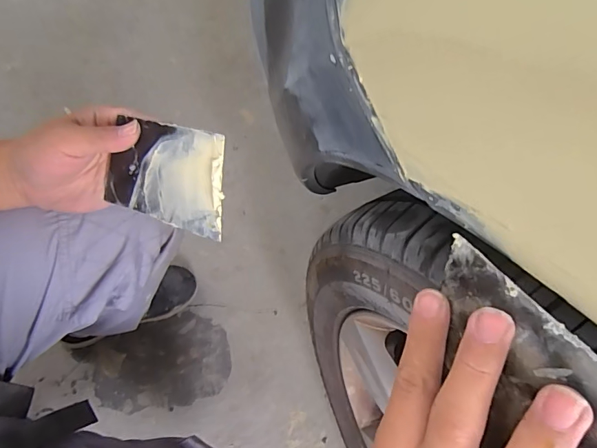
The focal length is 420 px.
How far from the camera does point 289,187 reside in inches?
36.85

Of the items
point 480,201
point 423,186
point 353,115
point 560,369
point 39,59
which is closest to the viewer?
point 560,369

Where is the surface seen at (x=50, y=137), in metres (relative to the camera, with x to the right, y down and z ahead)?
(-0.186, -0.065, 0.304)

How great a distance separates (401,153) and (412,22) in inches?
2.61

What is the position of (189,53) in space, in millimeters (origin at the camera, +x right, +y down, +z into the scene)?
(-265, -414, 1013)

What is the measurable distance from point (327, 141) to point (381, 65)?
0.09 m

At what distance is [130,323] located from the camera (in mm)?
674

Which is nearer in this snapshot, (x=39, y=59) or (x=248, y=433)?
(x=248, y=433)

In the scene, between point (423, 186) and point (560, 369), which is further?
point (423, 186)

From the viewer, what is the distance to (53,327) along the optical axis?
41.6cm

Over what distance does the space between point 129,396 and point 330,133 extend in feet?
2.19

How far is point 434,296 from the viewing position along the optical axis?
0.21 meters

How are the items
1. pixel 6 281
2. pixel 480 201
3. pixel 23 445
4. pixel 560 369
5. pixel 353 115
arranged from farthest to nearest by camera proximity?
pixel 23 445 → pixel 6 281 → pixel 353 115 → pixel 480 201 → pixel 560 369

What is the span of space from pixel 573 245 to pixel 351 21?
0.18 metres

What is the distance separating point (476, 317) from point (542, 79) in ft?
0.32

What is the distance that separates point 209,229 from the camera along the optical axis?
29.8cm

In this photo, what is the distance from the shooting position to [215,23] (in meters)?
1.00

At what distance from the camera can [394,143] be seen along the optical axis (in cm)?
24.6

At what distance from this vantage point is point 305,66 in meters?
0.33

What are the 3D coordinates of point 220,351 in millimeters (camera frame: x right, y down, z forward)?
(-151, 244, 803)

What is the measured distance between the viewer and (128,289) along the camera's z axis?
16.14 inches

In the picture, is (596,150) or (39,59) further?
(39,59)

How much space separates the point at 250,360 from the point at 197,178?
591 millimetres
